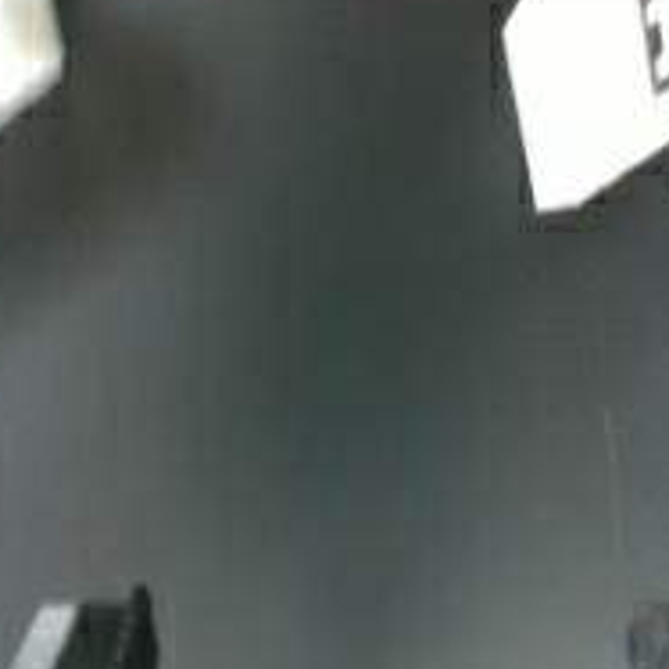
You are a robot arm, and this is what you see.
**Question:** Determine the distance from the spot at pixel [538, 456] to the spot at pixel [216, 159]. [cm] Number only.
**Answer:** 11

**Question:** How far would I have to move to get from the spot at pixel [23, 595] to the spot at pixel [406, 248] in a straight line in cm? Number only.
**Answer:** 13

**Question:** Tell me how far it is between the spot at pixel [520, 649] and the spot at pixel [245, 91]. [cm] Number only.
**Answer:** 13

